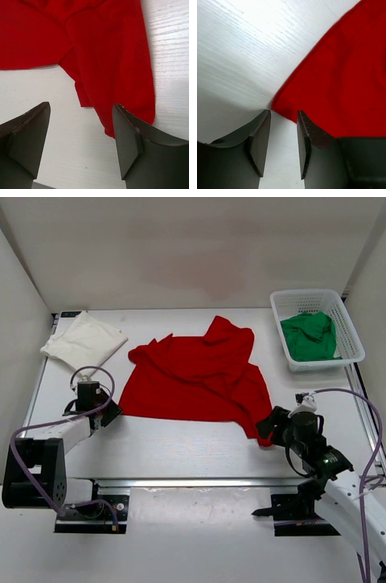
Q: What distance along the pointing axis separates the jaws from the red shirt at pixel 35,34?
A: about 6.3 in
Q: Say whether the arm needs to shift left or right to align with the red shirt at pixel 35,34.
A: left
